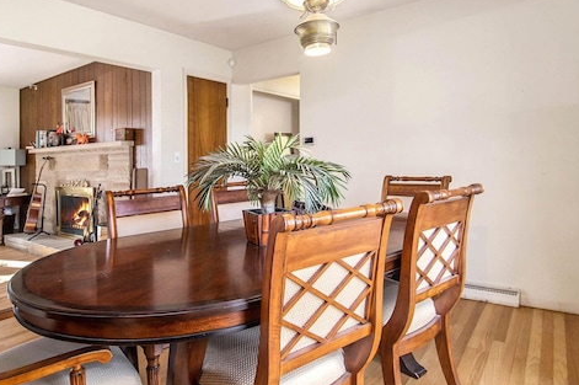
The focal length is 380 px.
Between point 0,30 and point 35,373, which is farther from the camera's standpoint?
point 0,30

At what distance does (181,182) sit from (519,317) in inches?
122

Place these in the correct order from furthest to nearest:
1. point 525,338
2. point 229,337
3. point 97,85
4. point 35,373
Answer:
point 97,85, point 525,338, point 229,337, point 35,373

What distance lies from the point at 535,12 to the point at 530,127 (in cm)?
82

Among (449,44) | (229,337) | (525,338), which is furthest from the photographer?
(449,44)

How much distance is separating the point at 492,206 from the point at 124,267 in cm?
279

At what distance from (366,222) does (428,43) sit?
8.83ft

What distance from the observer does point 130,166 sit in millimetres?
4296

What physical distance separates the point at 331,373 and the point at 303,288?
1.24 feet

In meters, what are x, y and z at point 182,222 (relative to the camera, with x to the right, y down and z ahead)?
(-0.62, 0.17, 2.15)

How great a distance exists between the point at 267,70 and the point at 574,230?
304cm

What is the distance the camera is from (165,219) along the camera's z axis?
6.89ft

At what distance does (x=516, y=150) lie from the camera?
2949 mm

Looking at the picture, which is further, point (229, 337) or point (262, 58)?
point (262, 58)

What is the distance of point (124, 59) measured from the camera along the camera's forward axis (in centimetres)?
329

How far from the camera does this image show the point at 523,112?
9.56 ft

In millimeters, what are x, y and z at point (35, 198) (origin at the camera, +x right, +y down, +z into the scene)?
(-3840, 93, 5415)

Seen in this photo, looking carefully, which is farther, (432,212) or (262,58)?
(262,58)

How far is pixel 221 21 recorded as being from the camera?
3.43 meters

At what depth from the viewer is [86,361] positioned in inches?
35.5

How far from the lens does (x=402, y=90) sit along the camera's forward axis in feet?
11.0

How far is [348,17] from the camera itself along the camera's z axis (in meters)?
3.53

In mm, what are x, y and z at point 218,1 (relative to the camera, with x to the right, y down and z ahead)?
(-588, -1559, 2998)
